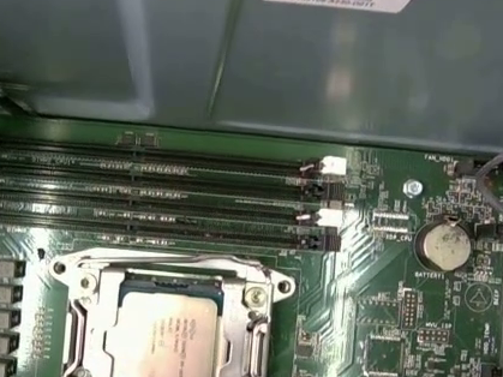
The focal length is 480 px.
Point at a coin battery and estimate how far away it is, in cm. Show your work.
Location: (441, 245)
Endpoints: (417, 256), (471, 235)
Apparent span = sqrt((471 - 417)^2 + (256 - 235)^2) = 58 px
Actual span ≈ 2.4 cm
Depth = focal length * actual span / apparent span = 480 * 2.4 / 58 = 19.9 cm
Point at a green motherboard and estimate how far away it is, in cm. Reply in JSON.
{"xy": [378, 328], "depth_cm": 20.1}
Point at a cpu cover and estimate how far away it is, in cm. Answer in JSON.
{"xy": [258, 353], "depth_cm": 19.3}
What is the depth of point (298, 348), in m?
0.200
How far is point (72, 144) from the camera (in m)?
0.198
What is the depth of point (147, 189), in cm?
19.9
